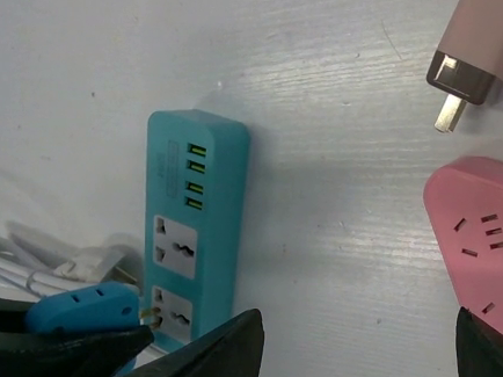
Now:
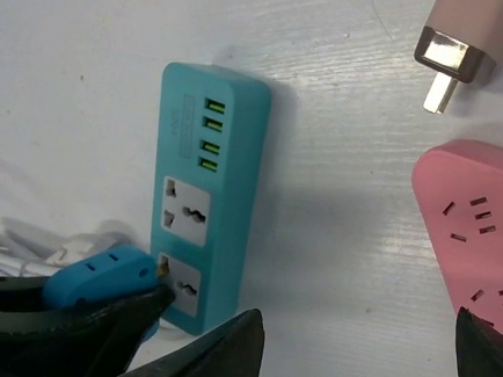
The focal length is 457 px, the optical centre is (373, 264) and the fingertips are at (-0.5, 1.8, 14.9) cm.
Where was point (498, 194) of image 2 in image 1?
out of view
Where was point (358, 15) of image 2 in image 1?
[368, 35]
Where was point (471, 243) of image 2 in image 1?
[482, 257]
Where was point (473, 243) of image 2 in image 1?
[484, 257]
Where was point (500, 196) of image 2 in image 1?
out of view
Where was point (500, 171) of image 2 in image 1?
out of view
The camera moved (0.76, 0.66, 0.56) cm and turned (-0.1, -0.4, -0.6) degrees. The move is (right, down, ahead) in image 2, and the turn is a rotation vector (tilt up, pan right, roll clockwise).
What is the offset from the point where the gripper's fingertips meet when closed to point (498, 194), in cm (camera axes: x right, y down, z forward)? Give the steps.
In image 1: out of view, so can't triangulate
Estimated depth ≈ 18.7 cm
Right of the camera = (x − centre x) × depth / focal length = (498 − 373) × 18.7 / 457 = 5.1 cm
Down from the camera = (y − centre y) × depth / focal length = (194 − 264) × 18.7 / 457 = -2.9 cm
From the fingertips = (right, down, depth) − fingertips = (5.1, -2.9, 18.7) − (-0.5, 1.8, 14.9) = (5.6, -4.7, 3.8) cm
Would closing now pinch that exact spot? no
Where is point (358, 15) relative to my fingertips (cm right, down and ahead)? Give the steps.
In image 1: (368, 35)
Lens distortion: small
Corrected for the turn = (368, 35) rotated by (0.1, 0.4, 0.6) degrees = (374, 34)
Parallax in y = 34 − 15 = 19 px
Pixels from centre = 34 − 264 = -230 px
Depth = (focal length × move down − pixels from centre × move ahead) / parallax = (457 × 0.66 − (-230) × 0.56) / 19 = (301.62 − (-128.8)) / 19 = 430.42 / 19 = 22.7 cm
Right of the camera = (x − centre x) × depth / focal length = (358 − 373) × 22.7 / 457 = -0.7 cm
Down from the camera = (y − centre y) × depth / focal length = (15 − 264) × 22.7 / 457 = -12.4 cm
From the fingertips = (right, down, depth) − fingertips = (-0.7, -12.4, 22.7) − (-0.5, 1.8, 14.9) = (-0.2, -14.2, 7.8) cm
Would closing now pinch that exact spot? no
